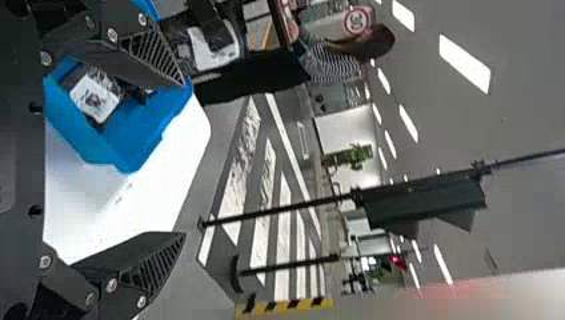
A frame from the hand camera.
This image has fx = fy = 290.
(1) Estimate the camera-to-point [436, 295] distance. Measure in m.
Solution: 1.98
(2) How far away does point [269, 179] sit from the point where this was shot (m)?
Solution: 4.16
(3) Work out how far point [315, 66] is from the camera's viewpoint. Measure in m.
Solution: 1.91
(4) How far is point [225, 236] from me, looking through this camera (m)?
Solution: 2.47
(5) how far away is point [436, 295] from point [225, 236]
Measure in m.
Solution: 1.65
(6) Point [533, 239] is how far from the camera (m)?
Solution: 2.80
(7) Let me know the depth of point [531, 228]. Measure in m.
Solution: 2.79
